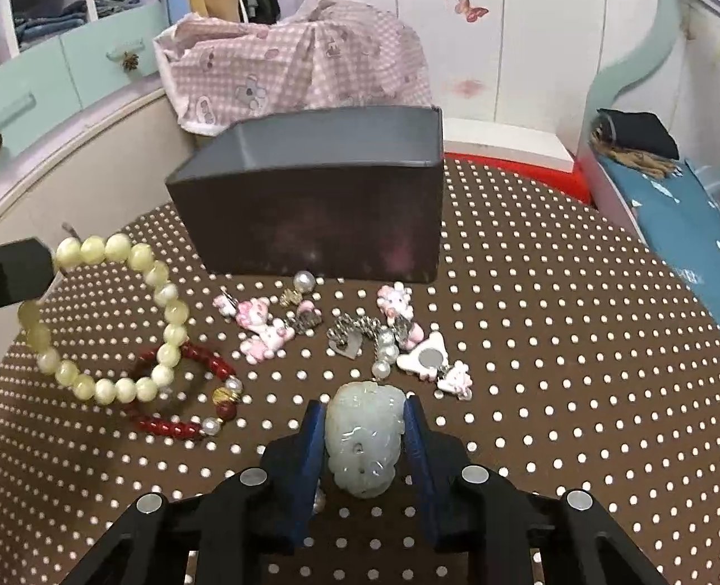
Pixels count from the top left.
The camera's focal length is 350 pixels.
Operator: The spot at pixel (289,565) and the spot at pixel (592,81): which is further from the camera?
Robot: spot at pixel (592,81)
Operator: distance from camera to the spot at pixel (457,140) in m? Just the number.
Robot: 1.092
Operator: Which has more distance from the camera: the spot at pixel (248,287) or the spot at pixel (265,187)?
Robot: spot at pixel (248,287)
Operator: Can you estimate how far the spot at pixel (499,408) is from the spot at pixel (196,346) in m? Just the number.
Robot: 0.148
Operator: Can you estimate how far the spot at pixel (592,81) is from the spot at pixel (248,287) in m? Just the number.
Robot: 1.520
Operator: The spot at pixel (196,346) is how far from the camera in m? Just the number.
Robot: 0.164
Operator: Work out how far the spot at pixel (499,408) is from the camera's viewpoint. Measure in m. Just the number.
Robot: 0.129
